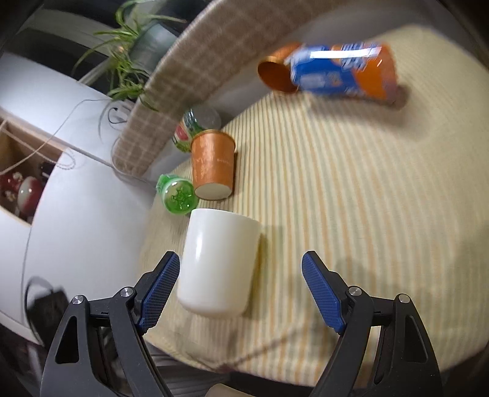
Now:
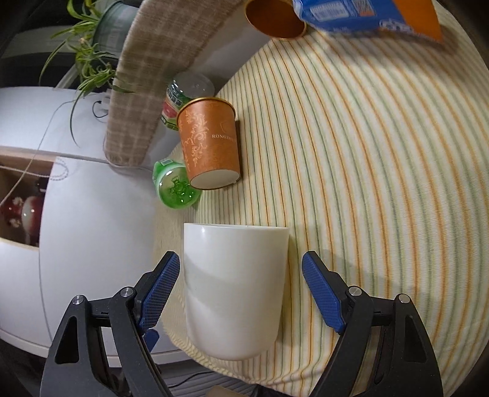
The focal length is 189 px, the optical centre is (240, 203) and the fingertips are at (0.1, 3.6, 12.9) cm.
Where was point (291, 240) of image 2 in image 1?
[262, 237]
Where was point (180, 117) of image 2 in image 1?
[195, 141]
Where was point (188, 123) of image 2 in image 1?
[201, 147]
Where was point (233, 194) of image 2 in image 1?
[224, 206]
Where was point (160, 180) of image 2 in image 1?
[166, 188]
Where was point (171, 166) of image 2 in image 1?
[176, 179]
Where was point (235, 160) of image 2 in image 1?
[230, 180]
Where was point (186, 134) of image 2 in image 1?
[198, 154]
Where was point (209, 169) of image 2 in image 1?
[212, 182]
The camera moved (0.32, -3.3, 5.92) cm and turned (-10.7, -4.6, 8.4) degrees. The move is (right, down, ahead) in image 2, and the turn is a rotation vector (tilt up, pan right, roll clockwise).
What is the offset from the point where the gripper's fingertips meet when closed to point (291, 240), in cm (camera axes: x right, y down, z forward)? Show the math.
In image 1: (262, 237)
Lens distortion: small
With the camera's turn undone = (262, 237) rotated by (10.7, 4.6, -8.4) degrees = (279, 197)
Shift in y = 197 - 240 = -43 px
Pixels from centre = 197 - 203 = -6 px
Depth = (focal length · move down - pixels from centre · move ahead) / shift = (189 · (-3.3) - (-6) · 5.92) / (-43) = (-623.7 - (-35.52)) / (-43) = -588.18 / (-43) = 13.7 cm
Right of the camera ≈ 3.8 cm
Down from the camera ≈ 2.8 cm
Offset = (right, down, depth) - fingertips = (3.8, 2.8, 13.7) - (0.1, 3.6, 12.9) = (3.7, -0.8, 0.8) cm
Is that point where the fingertips would close? maybe
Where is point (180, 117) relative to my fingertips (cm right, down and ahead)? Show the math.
In image 1: (195, 141)
Lens distortion: too large to triangulate
Depth ≈ 18.2 cm
Right of the camera ≈ -6.5 cm
Down from the camera ≈ -9.3 cm
Offset = (right, down, depth) - fingertips = (-6.5, -9.3, 18.2) - (0.1, 3.6, 12.9) = (-6.6, -12.9, 5.3) cm
Is that point where the fingertips would close? no
